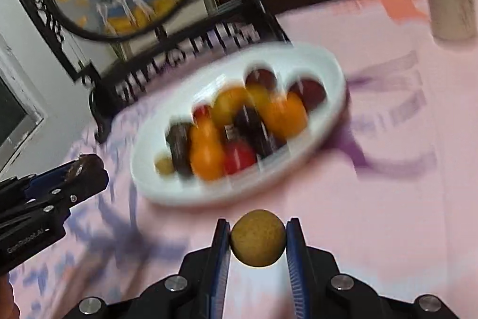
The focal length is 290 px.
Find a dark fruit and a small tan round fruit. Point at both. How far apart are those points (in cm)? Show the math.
Dark fruit: pixel (310, 89), depth ≈ 27.0 cm
Small tan round fruit: pixel (257, 237), depth ≈ 11.2 cm
Offset across the image ≈ 10.6 cm
Depth offset = 27.0 - 11.2 = 15.8 cm
Total distance = √(offset across the image² + depth offset²) = √(10.6² + 15.8²) = 19.0 cm
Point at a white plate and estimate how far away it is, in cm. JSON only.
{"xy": [296, 59], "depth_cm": 34.9}
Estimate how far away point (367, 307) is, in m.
0.07
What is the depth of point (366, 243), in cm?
17.8
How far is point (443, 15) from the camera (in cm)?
26.9
